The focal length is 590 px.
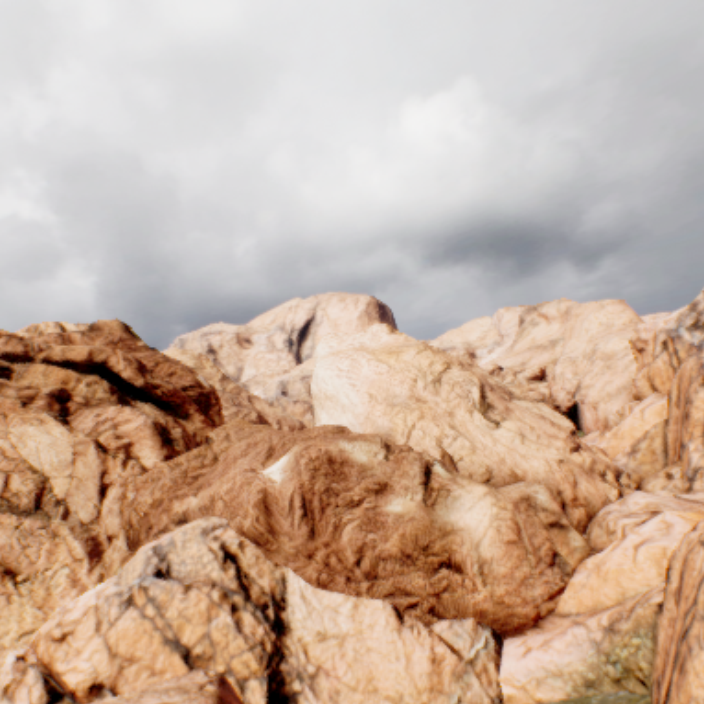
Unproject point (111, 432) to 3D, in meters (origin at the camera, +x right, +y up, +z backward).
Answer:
(-15.91, -5.54, -39.66)

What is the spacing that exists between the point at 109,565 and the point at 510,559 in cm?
2127

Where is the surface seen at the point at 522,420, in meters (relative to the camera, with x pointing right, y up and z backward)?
(11.71, -4.78, -39.44)

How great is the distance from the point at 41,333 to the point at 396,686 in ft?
141

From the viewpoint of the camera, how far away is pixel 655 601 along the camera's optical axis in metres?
22.9

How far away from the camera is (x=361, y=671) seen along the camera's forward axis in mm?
25577

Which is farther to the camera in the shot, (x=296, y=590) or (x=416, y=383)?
(x=416, y=383)

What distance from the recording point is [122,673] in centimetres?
2461

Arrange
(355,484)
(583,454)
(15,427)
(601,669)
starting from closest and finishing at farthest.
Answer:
(601,669) < (355,484) < (15,427) < (583,454)

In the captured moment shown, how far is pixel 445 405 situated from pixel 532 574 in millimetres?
12381

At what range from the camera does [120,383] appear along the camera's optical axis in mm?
46139

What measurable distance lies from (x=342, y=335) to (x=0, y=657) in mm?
31935

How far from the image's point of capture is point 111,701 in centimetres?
921

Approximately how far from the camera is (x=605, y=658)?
24005 millimetres

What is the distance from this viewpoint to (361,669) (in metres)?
25.7

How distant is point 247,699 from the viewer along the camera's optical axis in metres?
24.2

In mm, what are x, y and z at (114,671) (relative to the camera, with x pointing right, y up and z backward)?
(-9872, -13477, -24591)

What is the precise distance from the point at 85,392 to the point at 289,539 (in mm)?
21891

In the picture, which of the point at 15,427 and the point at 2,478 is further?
the point at 15,427

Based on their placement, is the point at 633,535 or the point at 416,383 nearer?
the point at 633,535

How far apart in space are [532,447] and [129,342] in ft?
119

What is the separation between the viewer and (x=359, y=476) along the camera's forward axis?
30.6m

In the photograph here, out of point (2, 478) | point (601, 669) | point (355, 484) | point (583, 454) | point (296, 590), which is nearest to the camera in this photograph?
point (601, 669)
